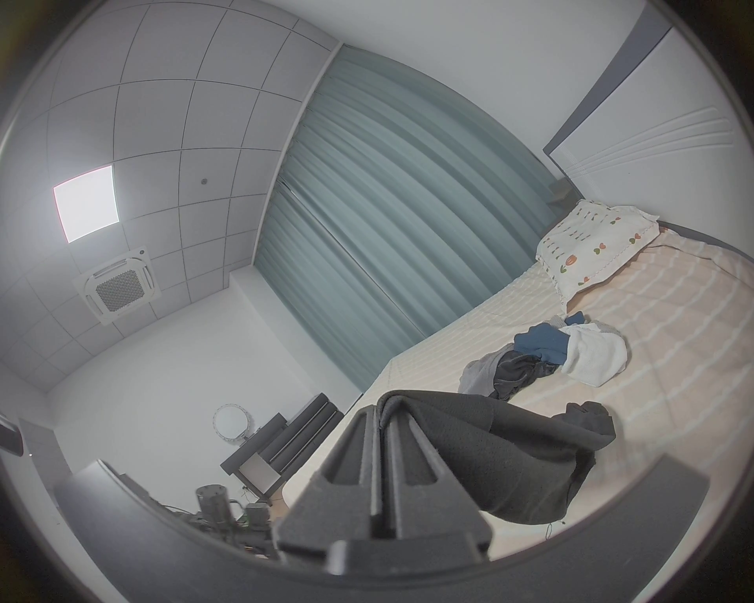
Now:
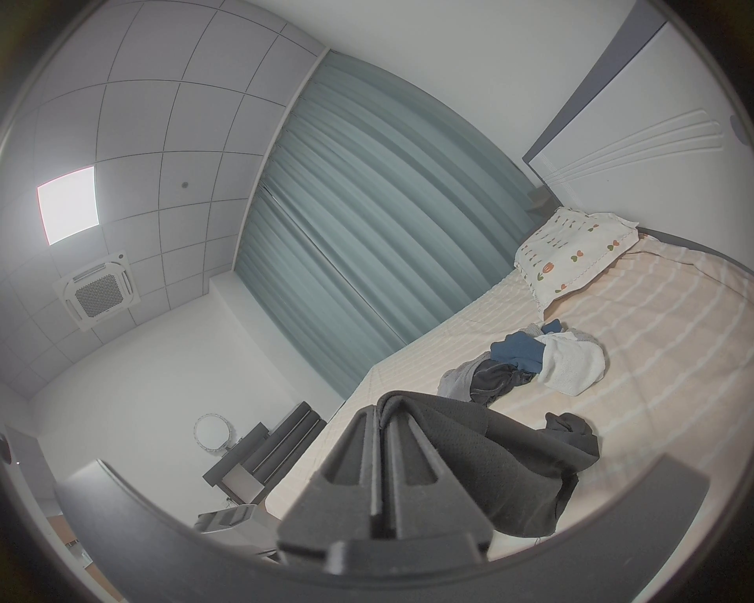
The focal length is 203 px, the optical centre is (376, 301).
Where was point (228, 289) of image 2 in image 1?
[248, 283]
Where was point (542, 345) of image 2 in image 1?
[566, 336]
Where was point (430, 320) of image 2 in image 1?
[449, 314]
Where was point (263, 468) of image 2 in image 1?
[280, 457]
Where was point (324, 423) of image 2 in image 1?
[341, 415]
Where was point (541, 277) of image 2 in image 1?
[564, 269]
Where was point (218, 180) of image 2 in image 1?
[237, 176]
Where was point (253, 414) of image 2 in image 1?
[272, 404]
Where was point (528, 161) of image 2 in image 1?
[549, 153]
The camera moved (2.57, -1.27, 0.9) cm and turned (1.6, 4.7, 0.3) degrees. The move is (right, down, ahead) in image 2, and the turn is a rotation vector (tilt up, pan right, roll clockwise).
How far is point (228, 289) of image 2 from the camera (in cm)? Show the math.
Same point in image 1: (248, 283)
Lens distortion: too large to triangulate
Depth ≈ 275.9 cm
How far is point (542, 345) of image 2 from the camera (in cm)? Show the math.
Same point in image 1: (566, 336)
Lens distortion: too large to triangulate
Depth ≈ 36.8 cm
